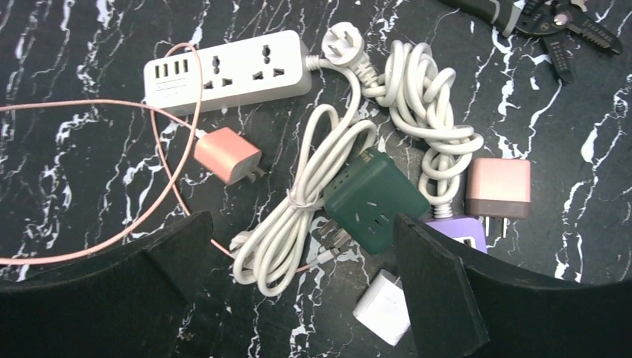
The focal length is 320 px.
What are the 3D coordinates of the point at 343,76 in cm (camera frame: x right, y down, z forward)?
(2.4, -9.7, 29.6)

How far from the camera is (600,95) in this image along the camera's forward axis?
0.816 feet

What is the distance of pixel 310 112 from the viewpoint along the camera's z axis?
0.993ft

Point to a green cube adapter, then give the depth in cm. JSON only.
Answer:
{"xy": [375, 199], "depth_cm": 22.5}

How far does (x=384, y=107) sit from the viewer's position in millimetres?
287

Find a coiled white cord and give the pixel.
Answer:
[313, 194]

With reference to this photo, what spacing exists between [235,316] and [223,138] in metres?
0.17

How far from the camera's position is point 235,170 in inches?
11.14

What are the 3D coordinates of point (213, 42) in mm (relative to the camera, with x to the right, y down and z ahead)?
(-105, -143, 328)

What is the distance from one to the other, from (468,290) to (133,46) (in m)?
0.40

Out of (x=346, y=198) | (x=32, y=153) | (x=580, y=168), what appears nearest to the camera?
(x=346, y=198)

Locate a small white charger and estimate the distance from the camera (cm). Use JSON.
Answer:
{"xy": [382, 306], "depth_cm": 25.7}

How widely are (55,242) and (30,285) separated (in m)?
0.39

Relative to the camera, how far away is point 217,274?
320 millimetres

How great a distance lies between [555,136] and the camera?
25.5 cm

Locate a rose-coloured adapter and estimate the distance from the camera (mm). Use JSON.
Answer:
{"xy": [498, 189], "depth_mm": 239}

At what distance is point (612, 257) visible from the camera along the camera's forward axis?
0.24 m

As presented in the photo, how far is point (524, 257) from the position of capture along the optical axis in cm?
25.8

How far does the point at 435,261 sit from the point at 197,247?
3.74 inches

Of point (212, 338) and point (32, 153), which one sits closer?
point (212, 338)

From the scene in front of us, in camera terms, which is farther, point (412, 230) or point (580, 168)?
point (580, 168)
